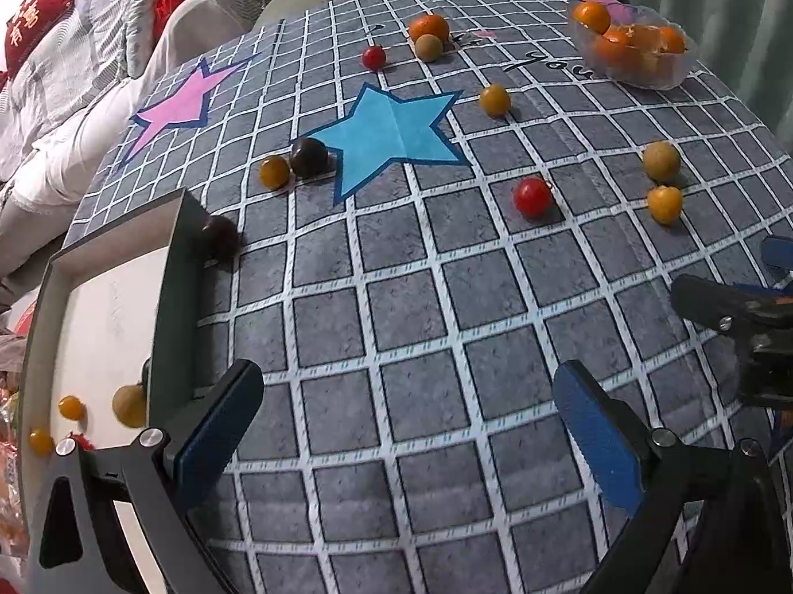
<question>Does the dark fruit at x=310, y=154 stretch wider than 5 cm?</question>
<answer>no</answer>
